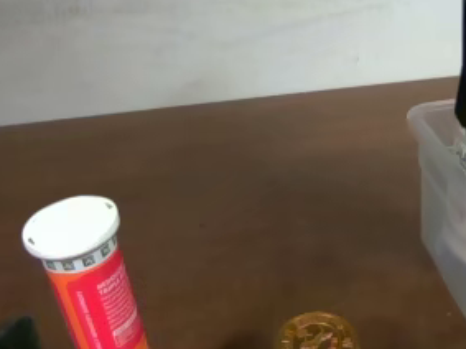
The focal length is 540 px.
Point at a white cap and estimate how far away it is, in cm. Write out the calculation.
Location: (71, 226)
Edges: (24, 243), (117, 212)
Apparent size = √((117 − 24)² + (243 − 212)²) = 98 px
Actual size ≈ 3.4 cm
Depth = focal length × actual size / apparent size = 540 × 3.4 / 98 = 18.7 cm
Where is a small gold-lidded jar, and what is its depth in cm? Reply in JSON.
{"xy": [316, 343], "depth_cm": 24.6}
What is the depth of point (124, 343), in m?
0.217
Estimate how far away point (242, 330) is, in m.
0.323
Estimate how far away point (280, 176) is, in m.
0.474
